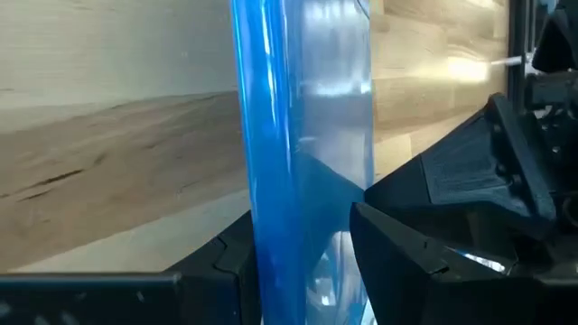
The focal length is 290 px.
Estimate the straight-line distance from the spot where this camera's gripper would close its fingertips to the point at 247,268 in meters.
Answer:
0.049

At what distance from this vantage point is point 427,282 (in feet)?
0.195

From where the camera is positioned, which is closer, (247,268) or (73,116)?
(247,268)

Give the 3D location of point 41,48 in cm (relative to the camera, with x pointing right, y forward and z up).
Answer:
(-7.4, 8.5, 3.4)

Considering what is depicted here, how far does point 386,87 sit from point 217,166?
162mm

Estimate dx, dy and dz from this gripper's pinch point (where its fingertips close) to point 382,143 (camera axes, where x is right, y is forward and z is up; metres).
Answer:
(0.062, 0.121, 0.036)

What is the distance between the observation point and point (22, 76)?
0.083 meters

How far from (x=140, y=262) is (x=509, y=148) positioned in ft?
0.521

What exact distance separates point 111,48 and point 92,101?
0.063ft

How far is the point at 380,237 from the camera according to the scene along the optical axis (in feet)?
0.264

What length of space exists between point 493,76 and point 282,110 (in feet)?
1.612

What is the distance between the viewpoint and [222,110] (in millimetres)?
129

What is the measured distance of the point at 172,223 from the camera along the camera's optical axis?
117 mm

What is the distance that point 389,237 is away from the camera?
3.00 inches

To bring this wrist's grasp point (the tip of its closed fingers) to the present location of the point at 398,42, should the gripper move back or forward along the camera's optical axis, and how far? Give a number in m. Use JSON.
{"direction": "forward", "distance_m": 0.131}

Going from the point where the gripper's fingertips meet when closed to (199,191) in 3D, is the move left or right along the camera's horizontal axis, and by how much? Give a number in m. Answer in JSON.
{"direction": "left", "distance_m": 0.049}

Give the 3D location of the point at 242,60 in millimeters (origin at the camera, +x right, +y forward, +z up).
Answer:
(-11, 66, 23)

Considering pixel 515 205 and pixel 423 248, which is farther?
pixel 515 205

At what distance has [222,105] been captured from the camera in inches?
5.09

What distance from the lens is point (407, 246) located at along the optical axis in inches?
2.78

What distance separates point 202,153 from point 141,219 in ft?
0.114

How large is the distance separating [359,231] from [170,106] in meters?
0.084

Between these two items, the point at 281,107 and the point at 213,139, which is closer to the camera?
the point at 281,107

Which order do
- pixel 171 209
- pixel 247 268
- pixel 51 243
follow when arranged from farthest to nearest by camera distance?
pixel 171 209, pixel 51 243, pixel 247 268

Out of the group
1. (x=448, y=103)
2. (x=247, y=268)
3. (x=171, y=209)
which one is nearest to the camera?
(x=247, y=268)

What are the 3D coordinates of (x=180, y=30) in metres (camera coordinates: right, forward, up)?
(-0.044, 0.114, 0.053)

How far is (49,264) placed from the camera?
0.090m
